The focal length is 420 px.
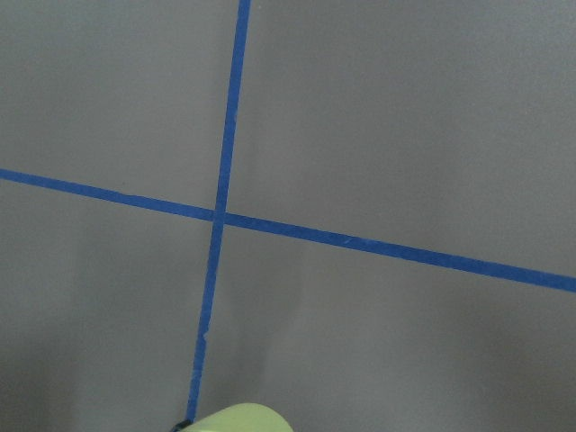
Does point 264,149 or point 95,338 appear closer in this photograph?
point 264,149

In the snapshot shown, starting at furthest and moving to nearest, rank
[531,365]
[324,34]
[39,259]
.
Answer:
1. [39,259]
2. [324,34]
3. [531,365]

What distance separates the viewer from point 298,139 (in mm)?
326

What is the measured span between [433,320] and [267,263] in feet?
0.434

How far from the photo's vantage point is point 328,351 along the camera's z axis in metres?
0.325

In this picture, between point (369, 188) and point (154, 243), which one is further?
point (154, 243)

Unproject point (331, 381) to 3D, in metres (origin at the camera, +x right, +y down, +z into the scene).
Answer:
(0.034, 0.131, 0.325)

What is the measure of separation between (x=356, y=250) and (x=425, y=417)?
13.2 centimetres

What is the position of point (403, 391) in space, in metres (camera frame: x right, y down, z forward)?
(0.086, 0.132, 0.309)

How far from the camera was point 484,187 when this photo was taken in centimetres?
28.8

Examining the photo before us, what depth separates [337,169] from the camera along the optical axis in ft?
1.042

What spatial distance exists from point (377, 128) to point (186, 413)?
0.291m

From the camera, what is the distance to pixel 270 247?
336 mm

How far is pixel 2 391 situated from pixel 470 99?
51.8cm

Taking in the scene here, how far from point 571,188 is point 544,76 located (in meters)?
0.077

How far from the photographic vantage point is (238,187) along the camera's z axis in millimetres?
341

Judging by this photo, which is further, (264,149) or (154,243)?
(154,243)

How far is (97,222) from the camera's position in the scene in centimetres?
38.5

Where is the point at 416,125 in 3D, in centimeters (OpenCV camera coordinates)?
(9.2, -6.4, 29.9)

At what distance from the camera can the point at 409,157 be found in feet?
0.989

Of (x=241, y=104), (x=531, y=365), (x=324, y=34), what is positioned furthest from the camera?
(x=241, y=104)

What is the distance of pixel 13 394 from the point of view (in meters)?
0.424

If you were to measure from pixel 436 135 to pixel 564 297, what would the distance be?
0.453 feet
